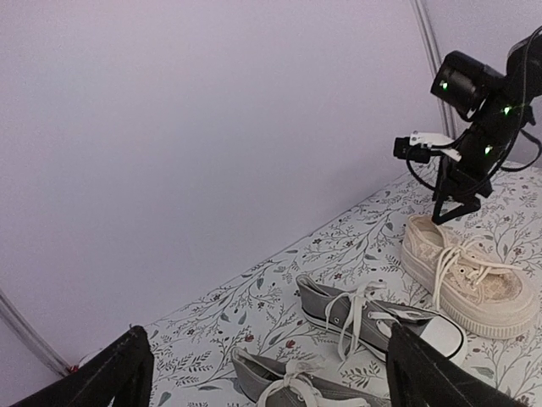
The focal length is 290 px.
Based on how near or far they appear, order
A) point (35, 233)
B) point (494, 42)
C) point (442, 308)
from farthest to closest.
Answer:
point (494, 42) > point (35, 233) > point (442, 308)

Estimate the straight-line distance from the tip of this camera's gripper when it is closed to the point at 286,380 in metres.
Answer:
0.228

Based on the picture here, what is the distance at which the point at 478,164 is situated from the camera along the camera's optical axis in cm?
29.7

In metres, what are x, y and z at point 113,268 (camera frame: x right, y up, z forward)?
(-0.297, -0.131, 0.488)

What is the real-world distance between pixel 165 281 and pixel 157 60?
0.414m

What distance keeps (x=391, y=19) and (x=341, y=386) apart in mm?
762

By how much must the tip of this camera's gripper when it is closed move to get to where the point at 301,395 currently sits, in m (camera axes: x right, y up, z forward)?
(0.033, -0.148, 0.154)

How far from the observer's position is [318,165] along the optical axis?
23.82 inches

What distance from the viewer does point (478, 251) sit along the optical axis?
12.66 inches

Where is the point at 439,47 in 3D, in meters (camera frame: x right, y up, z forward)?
(0.472, 0.419, 0.623)

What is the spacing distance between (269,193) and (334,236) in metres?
0.163

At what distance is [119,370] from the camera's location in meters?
0.070

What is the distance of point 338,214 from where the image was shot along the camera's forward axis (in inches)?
25.89

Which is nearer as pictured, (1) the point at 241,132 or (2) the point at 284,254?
(1) the point at 241,132

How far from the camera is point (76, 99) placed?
394 mm

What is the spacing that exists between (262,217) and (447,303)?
380 mm

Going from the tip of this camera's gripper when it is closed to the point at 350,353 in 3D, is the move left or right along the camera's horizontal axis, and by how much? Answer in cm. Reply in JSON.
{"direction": "right", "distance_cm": 10.6}

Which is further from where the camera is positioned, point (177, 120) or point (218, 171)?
point (218, 171)

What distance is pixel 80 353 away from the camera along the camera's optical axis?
19.43 inches

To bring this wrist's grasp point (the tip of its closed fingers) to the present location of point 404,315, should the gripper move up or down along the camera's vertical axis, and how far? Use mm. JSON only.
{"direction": "down", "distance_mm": 88}

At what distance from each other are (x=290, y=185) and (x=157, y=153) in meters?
0.268

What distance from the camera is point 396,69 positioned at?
0.623 m

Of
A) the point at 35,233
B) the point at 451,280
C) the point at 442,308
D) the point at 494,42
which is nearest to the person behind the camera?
the point at 451,280

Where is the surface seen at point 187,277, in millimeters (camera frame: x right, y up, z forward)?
(-163, -157, 553)

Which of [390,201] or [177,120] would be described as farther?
[390,201]

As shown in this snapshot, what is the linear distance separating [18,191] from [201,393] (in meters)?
0.462

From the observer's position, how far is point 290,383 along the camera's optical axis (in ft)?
0.861
